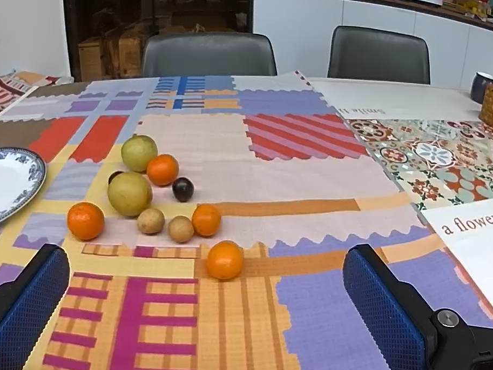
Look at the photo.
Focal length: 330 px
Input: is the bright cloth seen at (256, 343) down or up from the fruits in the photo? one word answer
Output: down
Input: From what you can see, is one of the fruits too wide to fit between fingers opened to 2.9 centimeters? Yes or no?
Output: yes
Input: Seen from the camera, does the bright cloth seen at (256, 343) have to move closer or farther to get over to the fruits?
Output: farther
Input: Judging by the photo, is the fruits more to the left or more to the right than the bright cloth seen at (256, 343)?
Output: left
